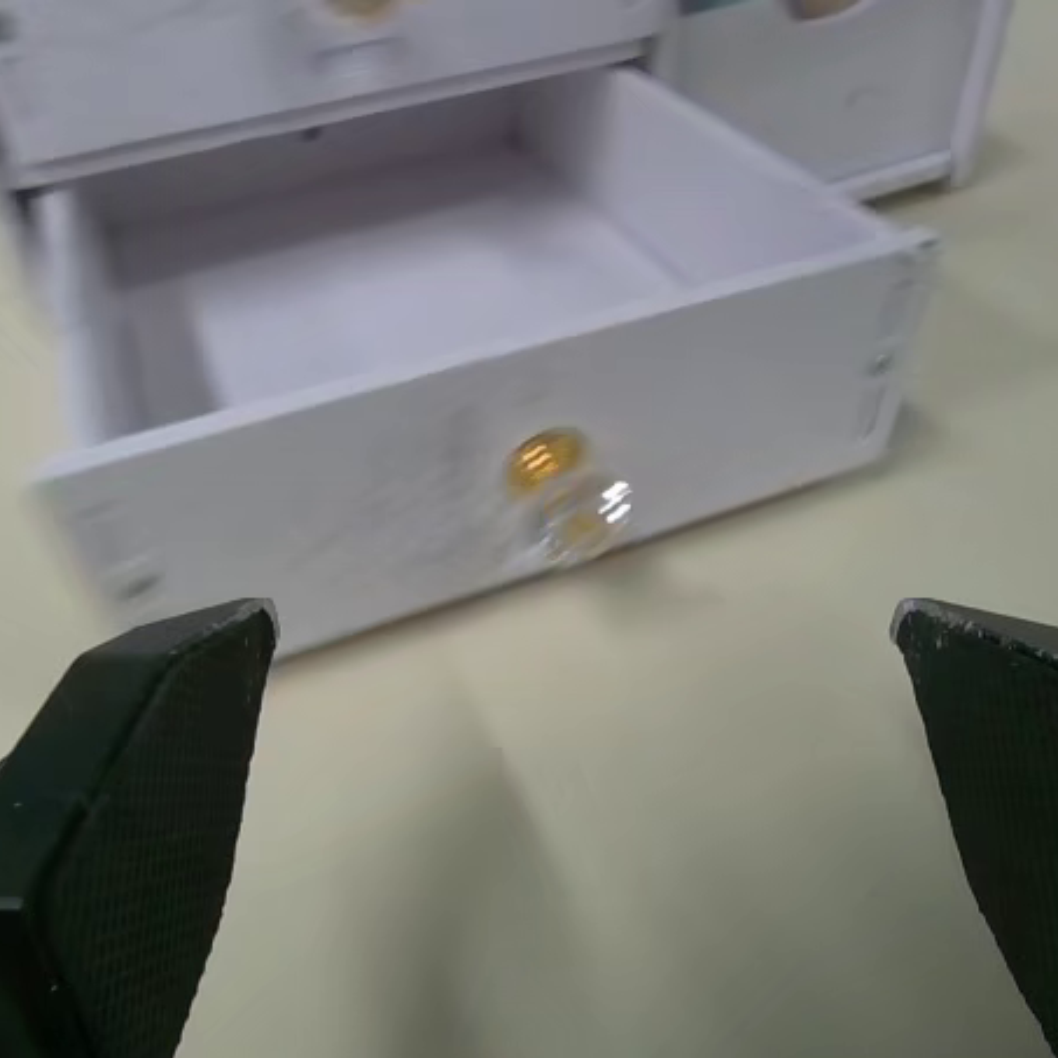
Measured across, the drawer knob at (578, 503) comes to 18 millimeters.
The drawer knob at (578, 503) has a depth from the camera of 166 millimeters.
